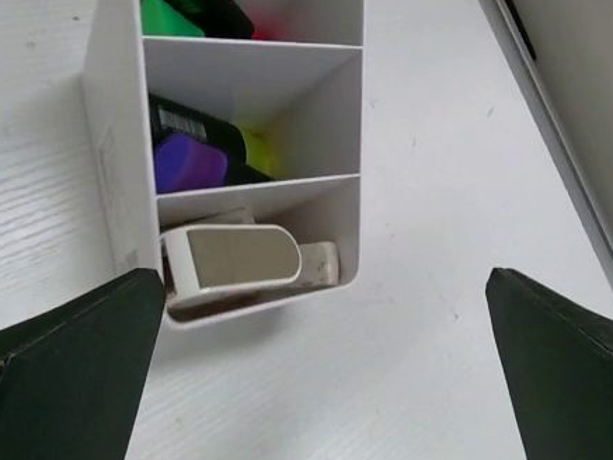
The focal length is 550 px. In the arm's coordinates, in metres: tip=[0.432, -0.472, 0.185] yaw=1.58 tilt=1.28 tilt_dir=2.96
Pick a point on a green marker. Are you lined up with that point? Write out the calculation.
Green marker: pixel (171, 16)
Where the gripper would land if lowered straight down: (215, 322)
Error right in the picture ≈ -0.038 m
Error up in the picture ≈ 0.108 m
Picture right, in the arm's axes = (cos(yaw), sin(yaw)) = (cos(1.58), sin(1.58)) = (-0.009, 1.000)
Picture up, in the arm's axes = (-sin(yaw), cos(yaw)) = (-1.000, -0.009)
Move = error right · picture right + error up · picture up = -0.038 · (-0.009, 1.000) + 0.108 · (-1.000, -0.009) = (-0.108, -0.039) m
Target = tip + move = (0.432, -0.472) + (-0.108, -0.039) = (0.324, -0.511) m
Length of the move = √((-0.108)² + (-0.039)²) = 0.115 m
Lined up (within 0.02 m)? 0.115 ≥ 0.02, so no
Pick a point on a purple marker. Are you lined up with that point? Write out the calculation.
Purple marker: pixel (188, 164)
Where the gripper would land if lowered straight down: (215, 322)
Error right in the picture ≈ -0.024 m
Error up in the picture ≈ 0.053 m
Picture right, in the arm's axes = (cos(yaw), sin(yaw)) = (cos(1.58), sin(1.58)) = (-0.009, 1.000)
Picture up, in the arm's axes = (-sin(yaw), cos(yaw)) = (-1.000, -0.009)
Move = error right · picture right + error up · picture up = -0.024 · (-0.009, 1.000) + 0.053 · (-1.000, -0.009) = (-0.053, -0.024) m
Target = tip + move = (0.432, -0.472) + (-0.053, -0.024) = (0.379, -0.496) m
Length of the move = √((-0.053)² + (-0.024)²) = 0.058 m
Lined up (within 0.02 m)? 0.058 ≥ 0.02, so no
